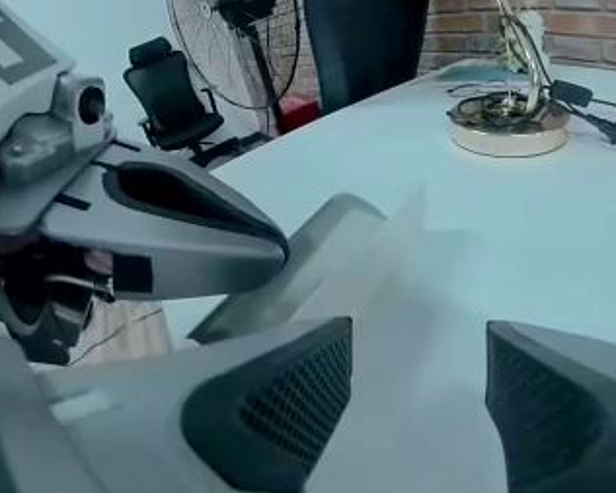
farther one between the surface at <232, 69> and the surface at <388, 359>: The surface at <232, 69>
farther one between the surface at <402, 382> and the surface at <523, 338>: The surface at <402, 382>
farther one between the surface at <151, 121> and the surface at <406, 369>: The surface at <151, 121>
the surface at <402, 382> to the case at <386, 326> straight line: 1.4 in
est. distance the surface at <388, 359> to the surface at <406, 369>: 0.5 in
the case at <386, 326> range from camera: 6.9 in
